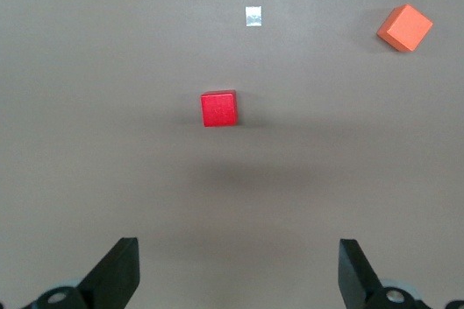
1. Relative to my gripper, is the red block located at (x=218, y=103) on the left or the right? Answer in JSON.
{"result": "left"}
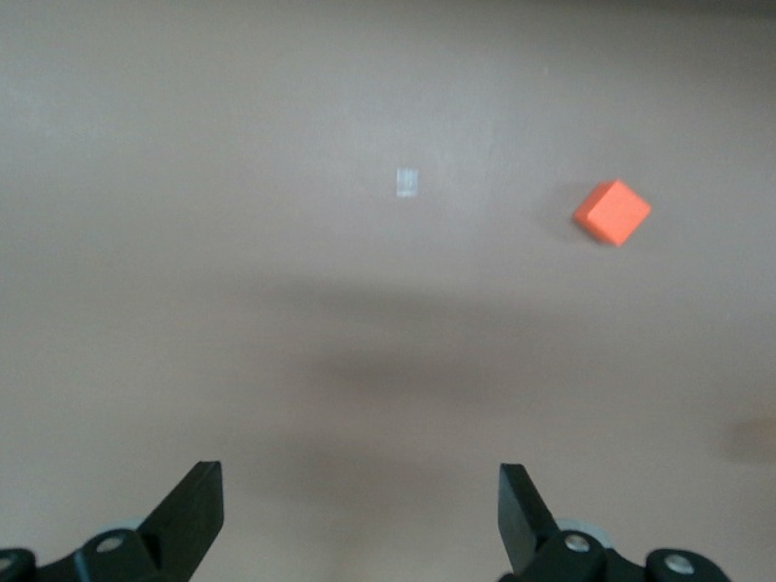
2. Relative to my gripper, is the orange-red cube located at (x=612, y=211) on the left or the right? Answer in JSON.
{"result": "right"}
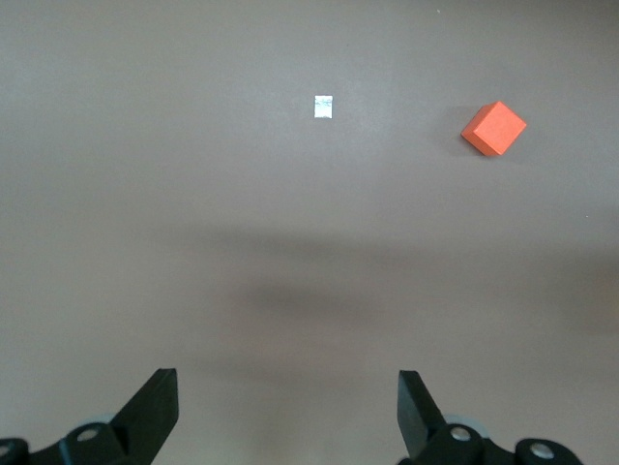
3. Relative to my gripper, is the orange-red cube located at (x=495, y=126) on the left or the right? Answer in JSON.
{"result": "right"}
